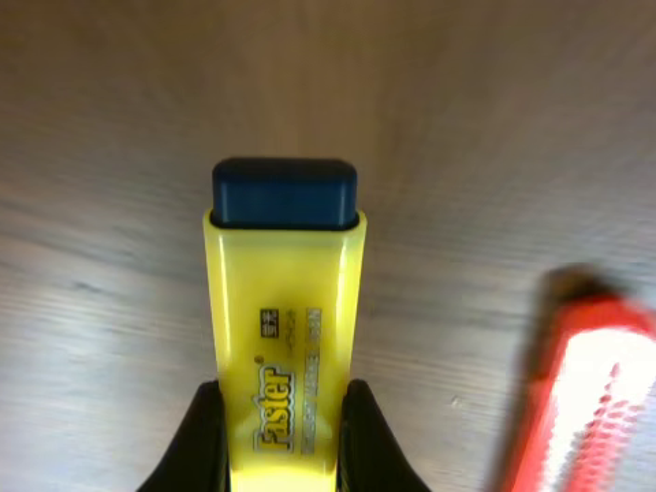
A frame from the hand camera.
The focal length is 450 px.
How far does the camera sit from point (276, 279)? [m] 0.071m
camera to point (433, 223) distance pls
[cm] 11.9cm
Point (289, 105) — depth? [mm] 107mm
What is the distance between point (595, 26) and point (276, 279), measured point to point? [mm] 88mm
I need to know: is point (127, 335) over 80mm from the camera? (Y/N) Y
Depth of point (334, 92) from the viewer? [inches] 4.2in
